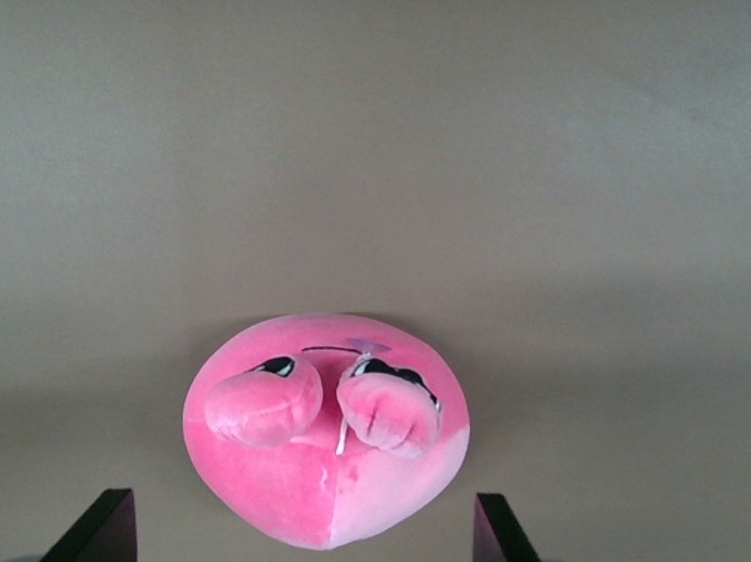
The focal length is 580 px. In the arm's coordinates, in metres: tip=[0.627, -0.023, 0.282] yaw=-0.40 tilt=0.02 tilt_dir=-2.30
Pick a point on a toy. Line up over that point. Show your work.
Toy: pixel (326, 425)
Spot straight below the gripper: (327, 375)
Gap right in the picture: about -0.001 m
Gap up in the picture: about -0.024 m
Picture right, in the arm's axes = (cos(yaw), sin(yaw)) = (cos(-0.40), sin(-0.40)) = (0.921, -0.389)
Picture up, in the arm's axes = (-sin(yaw), cos(yaw)) = (0.389, 0.921)
Move = gap right * picture right + gap up * picture up = -0.001 * (0.921, -0.389) + (-0.024) * (0.389, 0.921) = (-0.010, -0.022) m
New position = tip + move = (0.627, -0.023) + (-0.010, -0.022) = (0.617, -0.045) m
Distance to move = sqrt((-0.010)^2 + (-0.022)^2) = 0.024 m
Lined up to begin with (within 0.02 m)? 0.024 >= 0.02, so no
